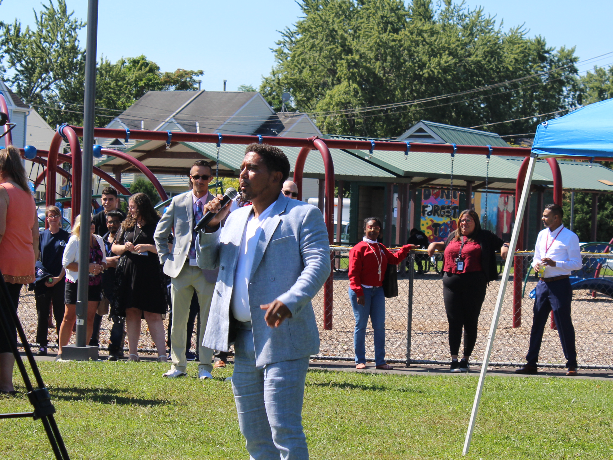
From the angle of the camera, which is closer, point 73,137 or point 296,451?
point 296,451

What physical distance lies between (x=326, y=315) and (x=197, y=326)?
5630 millimetres

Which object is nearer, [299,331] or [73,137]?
[299,331]

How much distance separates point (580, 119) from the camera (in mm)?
12502

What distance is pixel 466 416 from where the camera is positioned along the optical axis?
13.7 m

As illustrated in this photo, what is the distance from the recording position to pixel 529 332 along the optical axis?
85.5 ft

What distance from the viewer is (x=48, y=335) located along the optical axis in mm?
22117

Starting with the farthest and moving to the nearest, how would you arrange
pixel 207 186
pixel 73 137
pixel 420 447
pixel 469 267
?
pixel 73 137 → pixel 469 267 → pixel 207 186 → pixel 420 447

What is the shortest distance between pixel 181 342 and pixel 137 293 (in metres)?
1.57

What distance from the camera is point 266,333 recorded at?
8.23m

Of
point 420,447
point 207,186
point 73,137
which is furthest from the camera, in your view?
point 73,137

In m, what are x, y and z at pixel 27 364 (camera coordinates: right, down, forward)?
(-2.79, 1.34, 16.46)

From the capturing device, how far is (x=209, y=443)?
37.7 feet

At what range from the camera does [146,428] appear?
474 inches

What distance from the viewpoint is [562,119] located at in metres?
12.7

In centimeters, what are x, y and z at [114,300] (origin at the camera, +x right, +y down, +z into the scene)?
(-219, 81, 1874)

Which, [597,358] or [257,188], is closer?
[257,188]

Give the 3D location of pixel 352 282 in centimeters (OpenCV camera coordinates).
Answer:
(53, 61, 1879)

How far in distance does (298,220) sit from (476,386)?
27.8 ft

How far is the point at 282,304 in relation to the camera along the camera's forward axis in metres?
7.75

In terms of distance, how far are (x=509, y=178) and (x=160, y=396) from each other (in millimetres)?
45931

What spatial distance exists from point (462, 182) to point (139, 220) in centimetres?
4498

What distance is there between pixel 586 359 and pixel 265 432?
45.3 feet
